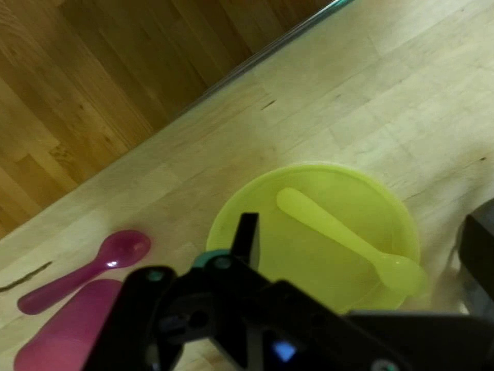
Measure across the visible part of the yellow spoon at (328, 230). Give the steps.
True span ≈ 15.5 cm
Edges: (276, 198), (420, 286)
Span in pixels = sqrt((420 - 276)^2 + (286 - 198)^2) = 169 px
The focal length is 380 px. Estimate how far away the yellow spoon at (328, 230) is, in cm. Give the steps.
Distance = focal length * true span / span in pixels = 380 * 15.5 / 169 = 34.9 cm
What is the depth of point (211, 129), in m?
0.30
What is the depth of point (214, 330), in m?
0.12
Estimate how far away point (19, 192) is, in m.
1.26
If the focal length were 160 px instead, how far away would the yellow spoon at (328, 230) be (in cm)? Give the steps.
Distance = focal length * true span / span in pixels = 160 * 15.5 / 169 = 14.7 cm
